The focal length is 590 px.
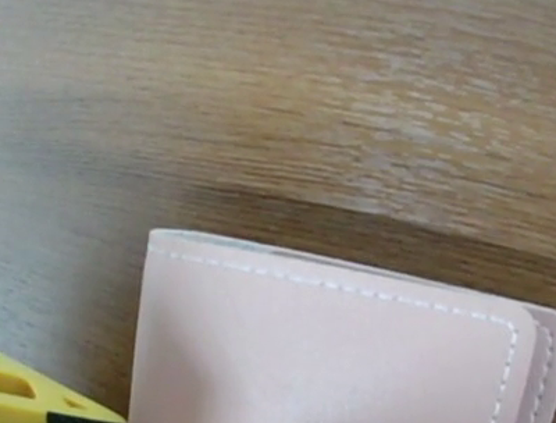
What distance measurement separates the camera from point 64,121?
13.7cm

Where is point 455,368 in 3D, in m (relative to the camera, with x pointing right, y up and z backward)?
(0.027, -0.024, -0.085)

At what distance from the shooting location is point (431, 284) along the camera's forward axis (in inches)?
3.71

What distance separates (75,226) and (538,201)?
0.332 ft

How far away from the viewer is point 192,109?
12.3 cm

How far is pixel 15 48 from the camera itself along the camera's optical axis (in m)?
0.146

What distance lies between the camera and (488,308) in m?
0.085

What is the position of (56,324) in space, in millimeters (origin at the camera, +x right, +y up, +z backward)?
(-55, -26, -136)

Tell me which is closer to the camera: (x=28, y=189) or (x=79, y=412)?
(x=79, y=412)

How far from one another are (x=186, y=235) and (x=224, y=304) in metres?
0.016

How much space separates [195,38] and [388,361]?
7.9 centimetres

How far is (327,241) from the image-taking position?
4.38 inches

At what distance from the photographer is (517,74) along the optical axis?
0.099 meters

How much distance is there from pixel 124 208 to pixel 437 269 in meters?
0.069

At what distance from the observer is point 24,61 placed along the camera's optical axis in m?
0.144

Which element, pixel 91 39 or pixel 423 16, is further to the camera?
pixel 91 39

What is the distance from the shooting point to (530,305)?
0.089 meters

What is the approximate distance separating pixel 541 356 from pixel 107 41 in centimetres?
11.6

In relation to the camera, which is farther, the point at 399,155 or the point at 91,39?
the point at 91,39

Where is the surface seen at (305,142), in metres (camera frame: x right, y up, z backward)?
(0.005, 0.013, -0.114)
